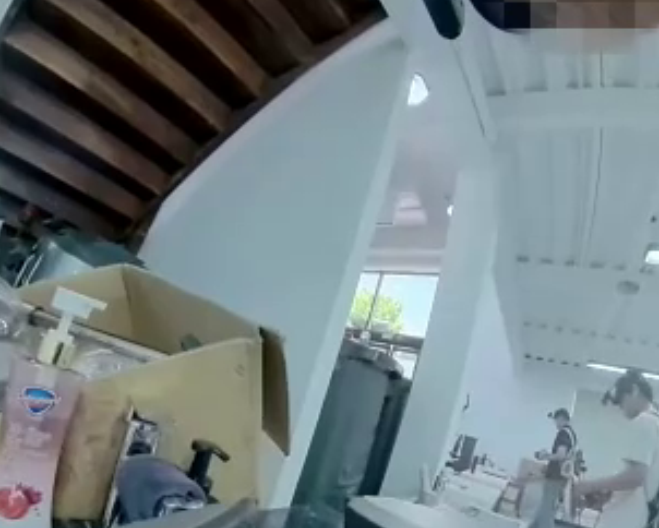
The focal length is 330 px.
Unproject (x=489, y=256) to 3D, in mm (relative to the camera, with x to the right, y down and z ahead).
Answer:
(868, -64, 1747)

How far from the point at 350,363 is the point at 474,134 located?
1456 millimetres

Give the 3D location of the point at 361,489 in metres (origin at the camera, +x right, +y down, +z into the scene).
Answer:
(0.169, 1.023, 1.279)

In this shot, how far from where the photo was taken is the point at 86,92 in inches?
52.14

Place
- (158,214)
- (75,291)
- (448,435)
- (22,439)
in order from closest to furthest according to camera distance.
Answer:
(22,439) → (75,291) → (448,435) → (158,214)

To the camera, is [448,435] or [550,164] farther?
[550,164]

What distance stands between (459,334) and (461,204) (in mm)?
809

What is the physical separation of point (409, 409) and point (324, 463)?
2.102 ft

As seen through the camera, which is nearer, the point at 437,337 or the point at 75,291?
the point at 75,291

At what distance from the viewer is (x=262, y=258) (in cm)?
130.9

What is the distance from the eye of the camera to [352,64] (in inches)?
66.54

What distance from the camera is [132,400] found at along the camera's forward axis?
30.9 centimetres

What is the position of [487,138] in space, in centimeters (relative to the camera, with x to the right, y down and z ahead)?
(88.5, -72.9, 181.0)

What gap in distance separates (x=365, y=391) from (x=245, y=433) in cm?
90.4

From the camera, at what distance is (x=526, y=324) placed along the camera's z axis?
395.4 cm

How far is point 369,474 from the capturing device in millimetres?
1355

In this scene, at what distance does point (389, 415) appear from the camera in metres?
1.531

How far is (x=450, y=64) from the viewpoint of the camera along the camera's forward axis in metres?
1.475

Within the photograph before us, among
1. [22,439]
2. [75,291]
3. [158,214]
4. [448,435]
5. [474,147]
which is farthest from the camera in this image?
[158,214]

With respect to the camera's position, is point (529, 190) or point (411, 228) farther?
point (411, 228)

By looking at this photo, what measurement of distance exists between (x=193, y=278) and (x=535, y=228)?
2707 millimetres

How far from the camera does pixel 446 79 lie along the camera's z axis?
5.119 ft

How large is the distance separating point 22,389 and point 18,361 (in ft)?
0.085
